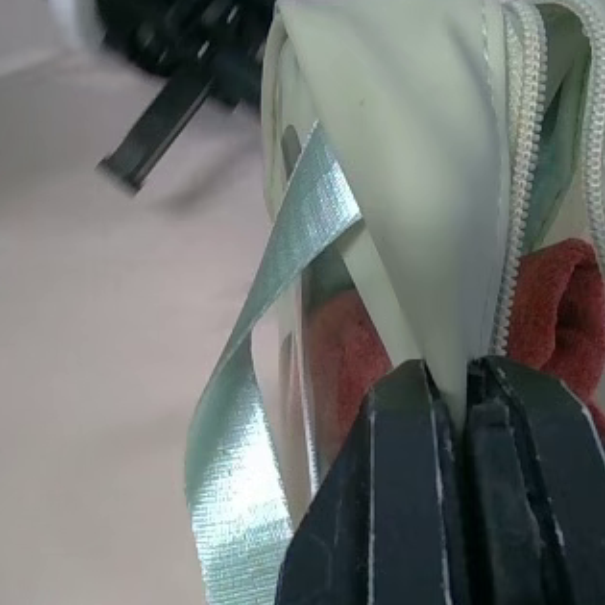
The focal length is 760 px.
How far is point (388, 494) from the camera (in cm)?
6.6
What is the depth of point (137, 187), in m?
0.25
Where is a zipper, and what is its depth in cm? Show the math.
Location: (525, 25)
Opposite edges: (516, 293), (527, 1)
Size in pixels = √((527 - 516)² + (293 - 1)²) = 292 px
Real size ≈ 4.6 cm
Depth = focal length × real size / size in pixels = 760 × 4.6 / 292 = 12.0 cm
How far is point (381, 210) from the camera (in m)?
0.10
